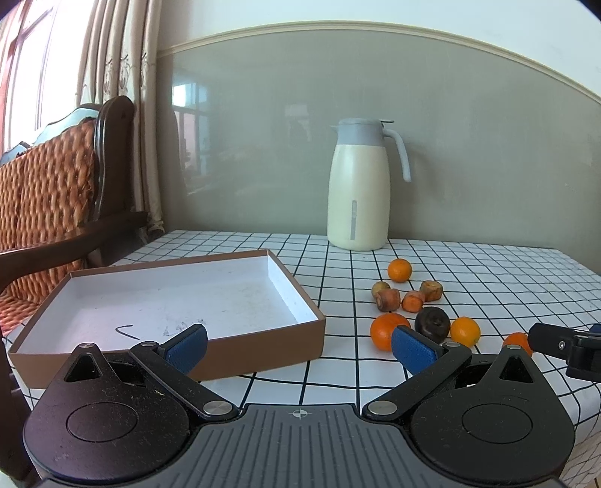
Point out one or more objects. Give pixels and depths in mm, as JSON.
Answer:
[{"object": "cardboard box", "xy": [233, 353], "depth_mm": 225}]

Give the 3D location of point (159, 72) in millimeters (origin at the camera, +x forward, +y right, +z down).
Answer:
(612, -415, -552)

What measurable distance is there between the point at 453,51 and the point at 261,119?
0.55 m

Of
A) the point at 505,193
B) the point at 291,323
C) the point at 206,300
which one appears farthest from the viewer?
the point at 505,193

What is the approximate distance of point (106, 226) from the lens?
523mm

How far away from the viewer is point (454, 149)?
584mm

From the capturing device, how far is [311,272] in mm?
468

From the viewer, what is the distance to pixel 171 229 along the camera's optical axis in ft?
2.50

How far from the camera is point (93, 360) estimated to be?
7.0 centimetres

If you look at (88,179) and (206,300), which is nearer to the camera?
(206,300)

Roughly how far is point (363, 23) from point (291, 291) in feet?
2.24

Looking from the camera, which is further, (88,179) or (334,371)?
(88,179)

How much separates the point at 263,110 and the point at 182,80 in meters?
0.27

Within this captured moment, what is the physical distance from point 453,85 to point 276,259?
24.55 inches

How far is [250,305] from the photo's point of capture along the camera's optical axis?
35.5cm

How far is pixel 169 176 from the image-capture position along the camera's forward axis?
0.71 metres

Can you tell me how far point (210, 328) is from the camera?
30.4 cm

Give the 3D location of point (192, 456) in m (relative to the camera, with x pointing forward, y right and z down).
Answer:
(0.043, -0.021, 0.039)
